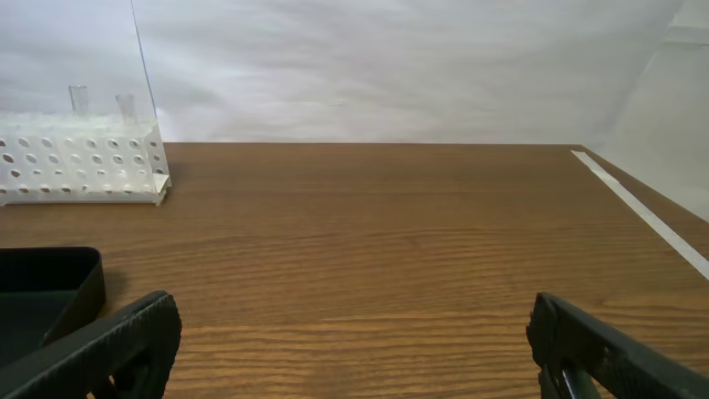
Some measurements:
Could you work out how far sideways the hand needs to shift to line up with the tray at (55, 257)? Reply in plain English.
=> Roughly 258 millimeters to the left.
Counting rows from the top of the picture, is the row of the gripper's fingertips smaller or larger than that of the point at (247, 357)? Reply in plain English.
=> The row number is smaller for the gripper's fingertips.
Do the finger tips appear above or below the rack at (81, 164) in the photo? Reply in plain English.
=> In the photo, the finger tips are below the rack at (81, 164).
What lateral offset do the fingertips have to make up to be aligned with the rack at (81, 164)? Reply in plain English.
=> 323 millimeters to the left.
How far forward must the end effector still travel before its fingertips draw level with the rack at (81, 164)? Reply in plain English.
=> The rack at (81, 164) is 270 millimeters ahead.
